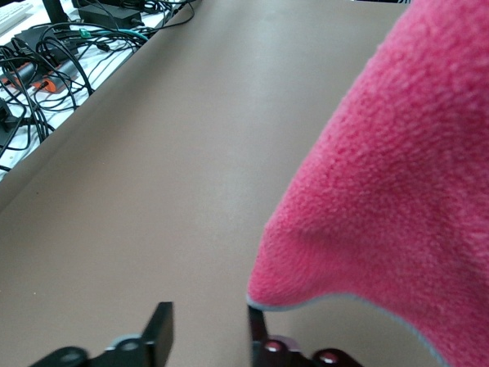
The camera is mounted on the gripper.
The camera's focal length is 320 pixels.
Input: Left or right of the claw is the towel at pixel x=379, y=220?
Output: right
Input: Does the hand have to go higher or lower in its camera image to point at the towel?
Output: up
